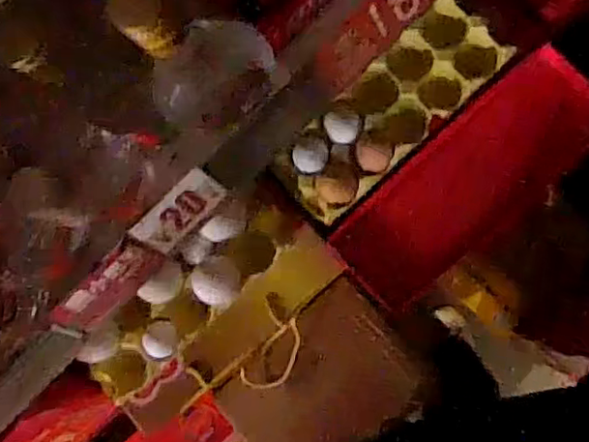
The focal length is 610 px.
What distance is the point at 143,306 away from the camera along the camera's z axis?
26.77 inches

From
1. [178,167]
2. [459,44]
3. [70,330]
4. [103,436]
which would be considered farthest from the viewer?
[103,436]

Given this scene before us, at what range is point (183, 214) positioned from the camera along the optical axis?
1.593 ft

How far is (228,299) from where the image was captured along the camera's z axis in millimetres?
671

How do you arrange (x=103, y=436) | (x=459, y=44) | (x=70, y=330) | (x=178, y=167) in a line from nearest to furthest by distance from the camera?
1. (x=178, y=167)
2. (x=70, y=330)
3. (x=459, y=44)
4. (x=103, y=436)

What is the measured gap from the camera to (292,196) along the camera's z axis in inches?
26.48

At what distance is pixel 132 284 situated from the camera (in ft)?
1.674

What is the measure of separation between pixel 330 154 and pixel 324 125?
3.2cm

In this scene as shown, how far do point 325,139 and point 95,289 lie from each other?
0.299 m

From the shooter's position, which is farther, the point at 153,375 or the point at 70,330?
the point at 153,375

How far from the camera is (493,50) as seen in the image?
2.123ft

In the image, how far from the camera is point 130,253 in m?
0.485

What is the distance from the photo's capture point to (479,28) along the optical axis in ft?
2.122

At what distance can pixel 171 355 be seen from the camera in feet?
2.244

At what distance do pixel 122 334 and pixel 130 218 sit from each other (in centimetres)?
26.7

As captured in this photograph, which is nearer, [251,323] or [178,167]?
[178,167]

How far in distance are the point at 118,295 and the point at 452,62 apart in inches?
16.46

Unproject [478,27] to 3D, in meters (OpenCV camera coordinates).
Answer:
(0.193, -0.204, 0.647)

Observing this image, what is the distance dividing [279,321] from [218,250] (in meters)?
0.139

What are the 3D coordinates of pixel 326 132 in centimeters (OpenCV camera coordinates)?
(3.4, -9.5, 66.2)

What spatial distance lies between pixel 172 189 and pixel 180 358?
0.954 ft

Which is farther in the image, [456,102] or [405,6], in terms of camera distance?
[456,102]

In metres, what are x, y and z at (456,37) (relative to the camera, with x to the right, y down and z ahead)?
(0.173, -0.195, 0.652)
